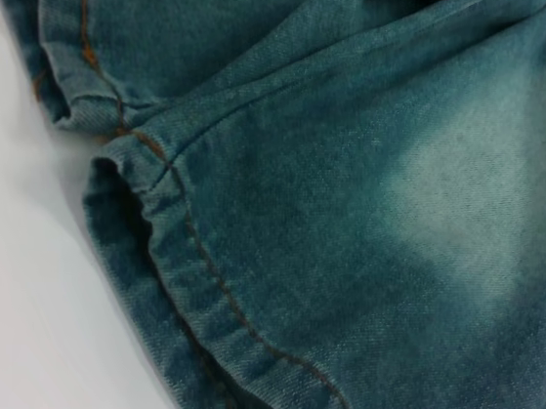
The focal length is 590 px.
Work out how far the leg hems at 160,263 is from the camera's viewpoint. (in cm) Its depth is about 18.3 cm.
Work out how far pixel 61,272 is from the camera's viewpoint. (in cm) Its depth is about 17.5 cm.
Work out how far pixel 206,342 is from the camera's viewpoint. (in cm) Its depth is about 18.2 cm.
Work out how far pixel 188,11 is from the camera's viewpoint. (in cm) Its depth is about 22.2 cm.
